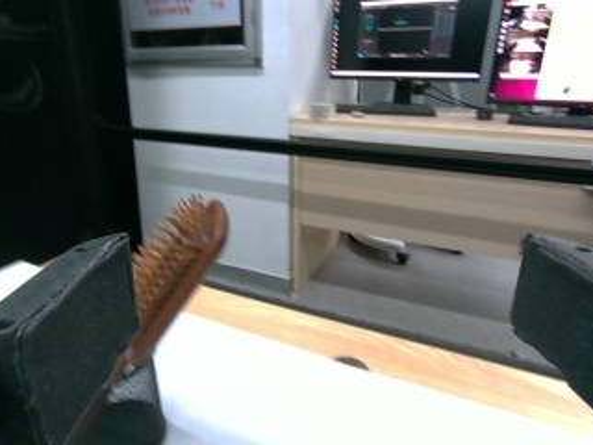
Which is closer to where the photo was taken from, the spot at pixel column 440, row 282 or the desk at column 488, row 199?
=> desk at column 488, row 199
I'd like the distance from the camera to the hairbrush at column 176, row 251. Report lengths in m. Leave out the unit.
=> 0.26
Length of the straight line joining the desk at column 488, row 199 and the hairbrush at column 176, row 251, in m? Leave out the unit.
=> 1.25
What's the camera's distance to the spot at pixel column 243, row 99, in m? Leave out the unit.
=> 1.46
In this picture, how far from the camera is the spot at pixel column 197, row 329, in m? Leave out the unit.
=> 0.49
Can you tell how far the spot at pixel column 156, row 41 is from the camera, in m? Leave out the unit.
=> 1.53
